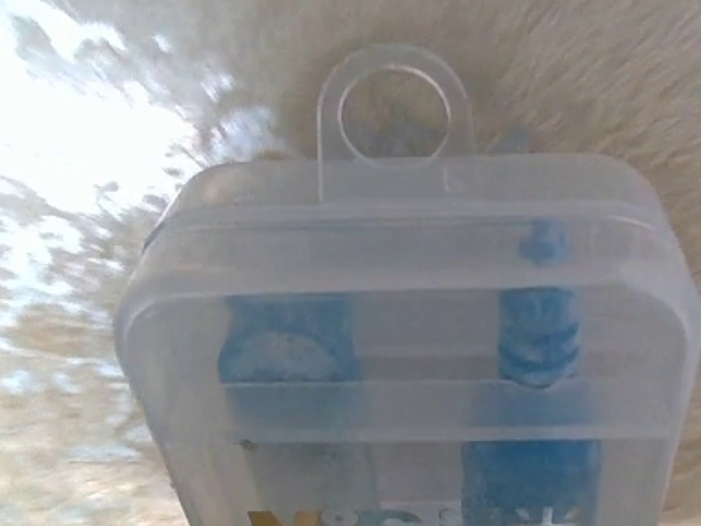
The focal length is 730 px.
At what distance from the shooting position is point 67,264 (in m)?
0.08

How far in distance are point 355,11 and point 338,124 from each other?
0.033 feet

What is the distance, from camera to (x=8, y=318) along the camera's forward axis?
0.282ft

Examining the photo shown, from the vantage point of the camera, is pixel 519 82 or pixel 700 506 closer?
pixel 519 82

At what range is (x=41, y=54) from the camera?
68mm

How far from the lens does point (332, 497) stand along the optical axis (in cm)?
6.3

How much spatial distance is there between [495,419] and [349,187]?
22mm

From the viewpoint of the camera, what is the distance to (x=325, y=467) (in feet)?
0.20

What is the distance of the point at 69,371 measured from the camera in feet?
0.29

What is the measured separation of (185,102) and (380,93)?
18 mm

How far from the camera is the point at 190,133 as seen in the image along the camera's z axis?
70mm

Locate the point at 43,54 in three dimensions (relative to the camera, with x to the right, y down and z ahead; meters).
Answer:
(-0.027, -0.018, 0.068)

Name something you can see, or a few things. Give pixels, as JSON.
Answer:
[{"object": "clear plastic case", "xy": [412, 351]}]

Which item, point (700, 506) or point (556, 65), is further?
point (700, 506)

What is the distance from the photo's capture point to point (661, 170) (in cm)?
6.5

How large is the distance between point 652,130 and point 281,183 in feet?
0.11

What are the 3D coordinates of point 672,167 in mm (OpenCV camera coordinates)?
(30, -9, 65)
